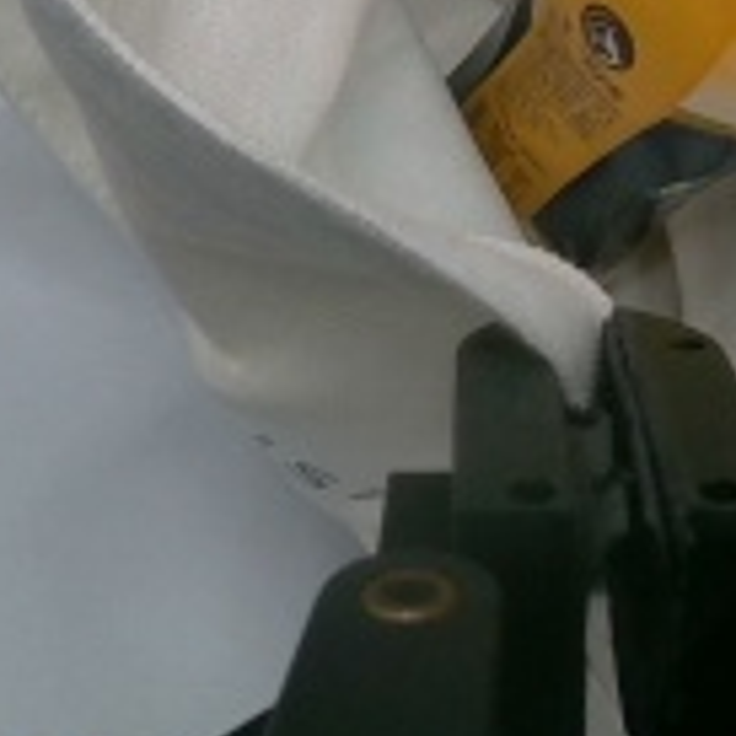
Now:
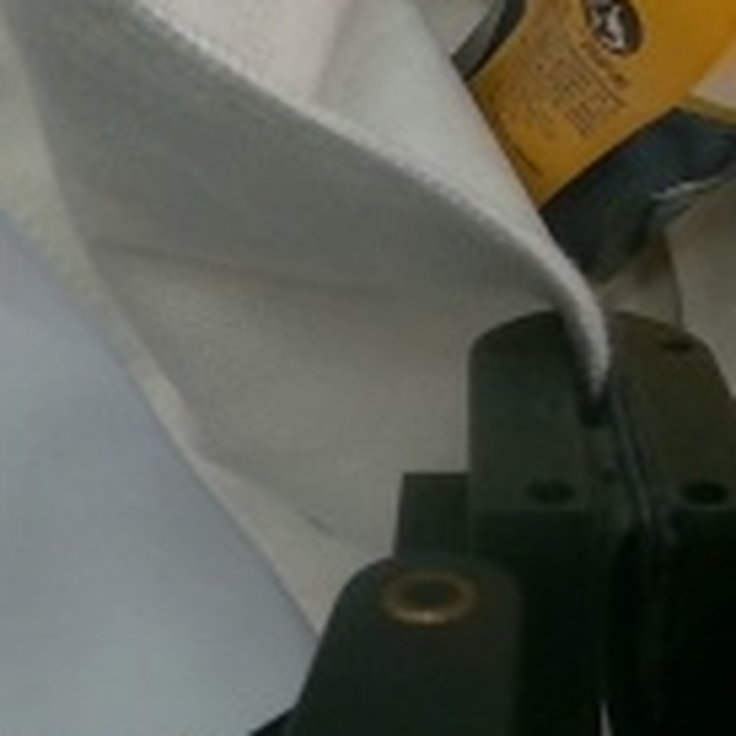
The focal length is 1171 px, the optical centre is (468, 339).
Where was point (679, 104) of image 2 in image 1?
[668, 116]
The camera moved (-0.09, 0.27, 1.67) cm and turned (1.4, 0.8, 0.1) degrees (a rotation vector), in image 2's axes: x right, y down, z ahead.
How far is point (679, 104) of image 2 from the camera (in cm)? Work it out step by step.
In image 1: (668, 116)
Lens distortion: small
With the camera's turn undone = (668, 116) rotated by (-1.4, -0.8, -0.1) degrees = (650, 146)
Shift in y = 146 − 104 = 42 px
Pixels from centre = 146 − 339 = -193 px
Depth = (focal length × move down − pixels from centre × move ahead) / shift = (1171 × 0.27 − (-193) × 1.67) / 42 = (316.17 − (-322.31)) / 42 = 638.48 / 42 = 15.2 cm
